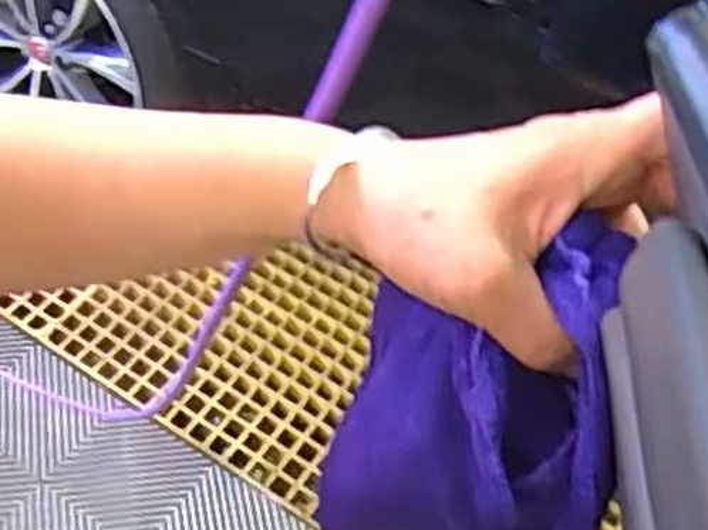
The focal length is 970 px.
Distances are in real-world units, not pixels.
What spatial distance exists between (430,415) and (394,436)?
0.062 feet

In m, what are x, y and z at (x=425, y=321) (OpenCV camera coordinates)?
(0.024, 0.020, 0.346)

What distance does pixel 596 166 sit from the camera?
0.31 metres

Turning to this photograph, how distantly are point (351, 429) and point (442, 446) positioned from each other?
0.04 metres

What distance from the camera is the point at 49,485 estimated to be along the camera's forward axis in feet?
4.93

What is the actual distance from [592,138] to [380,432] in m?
0.13

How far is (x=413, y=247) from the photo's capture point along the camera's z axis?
32.4cm

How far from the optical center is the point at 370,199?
1.094ft

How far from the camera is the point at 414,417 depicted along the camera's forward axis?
1.168 ft

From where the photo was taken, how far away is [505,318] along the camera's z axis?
31.8cm

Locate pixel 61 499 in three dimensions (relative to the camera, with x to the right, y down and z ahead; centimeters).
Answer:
(-46.4, 37.6, 149.1)

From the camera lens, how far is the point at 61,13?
1596 millimetres

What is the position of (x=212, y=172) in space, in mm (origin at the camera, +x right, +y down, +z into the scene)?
(-52, -34, 354)

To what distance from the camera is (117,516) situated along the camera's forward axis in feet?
4.89

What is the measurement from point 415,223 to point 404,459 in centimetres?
9.5

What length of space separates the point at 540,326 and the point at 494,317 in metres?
0.01

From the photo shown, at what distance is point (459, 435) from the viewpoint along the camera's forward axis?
1.150 feet
